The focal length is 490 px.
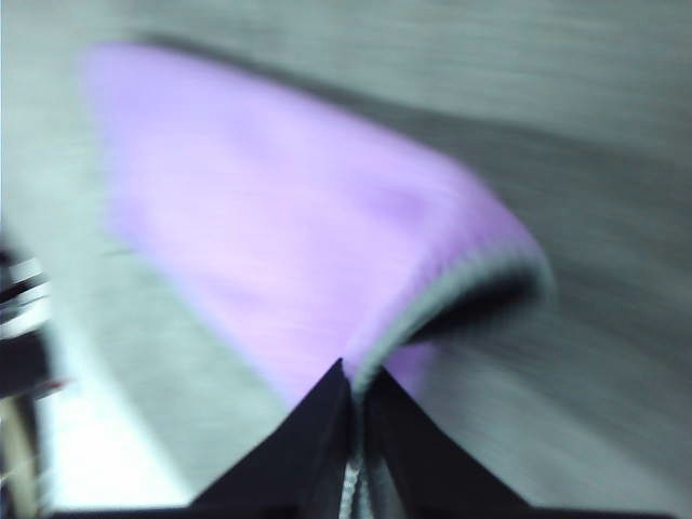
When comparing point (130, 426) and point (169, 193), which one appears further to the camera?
point (130, 426)

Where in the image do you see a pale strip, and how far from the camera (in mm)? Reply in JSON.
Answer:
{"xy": [85, 433], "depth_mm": 437}

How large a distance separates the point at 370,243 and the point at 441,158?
0.033 m

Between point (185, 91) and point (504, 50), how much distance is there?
0.442 ft

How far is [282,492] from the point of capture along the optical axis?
0.070 m

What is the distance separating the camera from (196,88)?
195mm

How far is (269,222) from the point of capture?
18.0 cm

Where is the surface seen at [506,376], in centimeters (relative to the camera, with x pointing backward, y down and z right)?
(-12.7, 3.1, 3.9)

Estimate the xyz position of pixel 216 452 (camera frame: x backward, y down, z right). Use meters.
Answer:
(-0.254, 0.101, -0.072)

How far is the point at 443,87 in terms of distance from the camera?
0.129 meters

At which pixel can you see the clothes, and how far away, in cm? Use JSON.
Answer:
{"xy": [281, 249], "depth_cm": 17.8}

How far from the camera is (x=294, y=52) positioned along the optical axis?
169 mm

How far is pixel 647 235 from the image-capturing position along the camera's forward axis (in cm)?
10.0

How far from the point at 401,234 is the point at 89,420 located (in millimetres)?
400

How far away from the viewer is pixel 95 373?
1.278 feet

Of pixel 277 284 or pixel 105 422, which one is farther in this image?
pixel 105 422

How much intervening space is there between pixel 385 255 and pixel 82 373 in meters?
0.376

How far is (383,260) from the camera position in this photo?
144 millimetres

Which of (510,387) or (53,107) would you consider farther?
(53,107)
